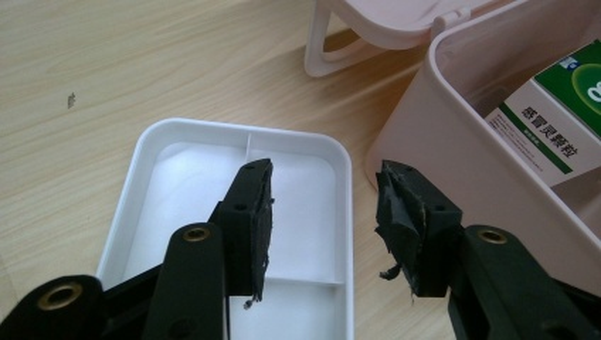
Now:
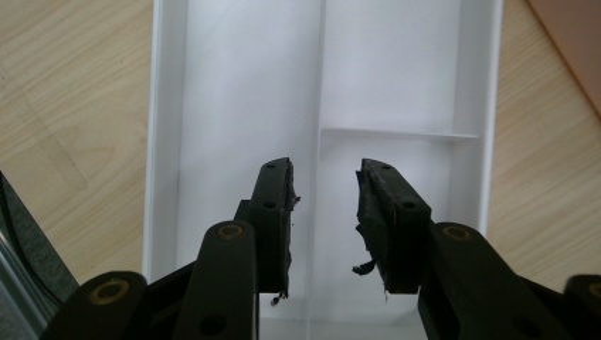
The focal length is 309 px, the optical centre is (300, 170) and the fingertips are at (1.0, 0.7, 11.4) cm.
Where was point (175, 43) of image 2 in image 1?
[134, 207]
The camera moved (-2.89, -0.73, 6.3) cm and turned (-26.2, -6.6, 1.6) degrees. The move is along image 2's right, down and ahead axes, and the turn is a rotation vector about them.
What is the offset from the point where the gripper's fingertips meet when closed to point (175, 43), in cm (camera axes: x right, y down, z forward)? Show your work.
Match in image 1: (134, 207)
Lens distortion: small, but the point shifts too little to triangulate reliably
Estimated depth ≈ 15.8 cm
Right of the camera ≈ -6.5 cm
Down from the camera ≈ -6.6 cm
Offset = (right, down, depth) - fingertips = (-6.5, -6.6, 15.8) - (1.0, 0.7, 11.4) = (-7.5, -7.3, 4.4) cm
Between the fingers? no
